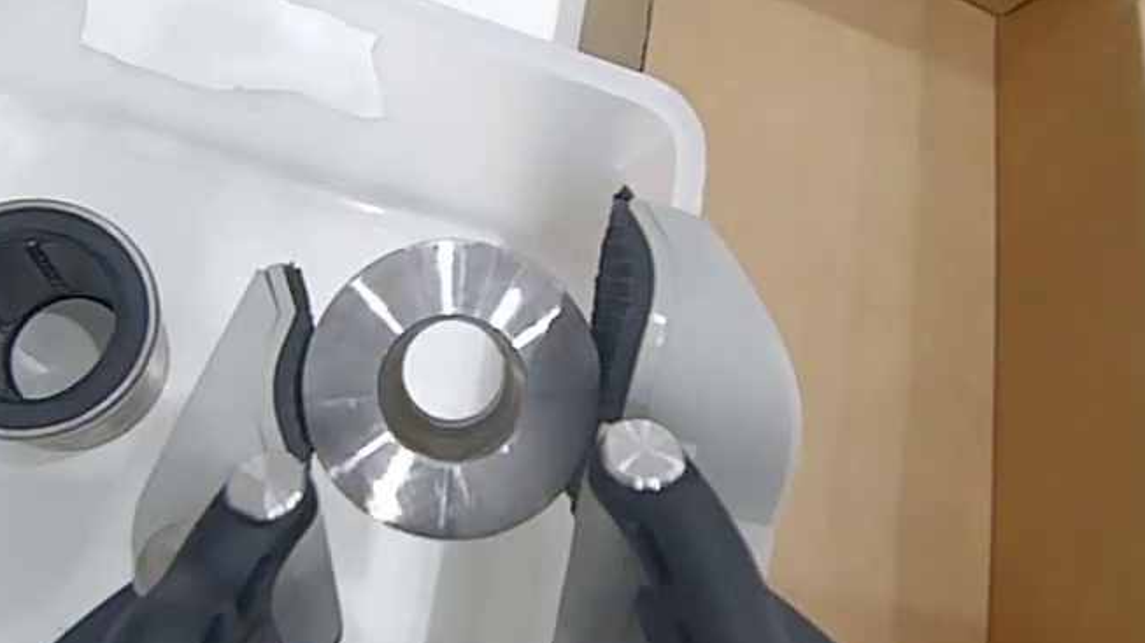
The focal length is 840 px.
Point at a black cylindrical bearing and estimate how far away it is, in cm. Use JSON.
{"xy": [72, 326], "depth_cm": 24.2}
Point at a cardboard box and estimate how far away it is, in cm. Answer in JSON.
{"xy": [1016, 167], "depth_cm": 35.8}
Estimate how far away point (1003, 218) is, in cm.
35.7
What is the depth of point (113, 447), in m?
0.24
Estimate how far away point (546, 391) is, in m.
0.11
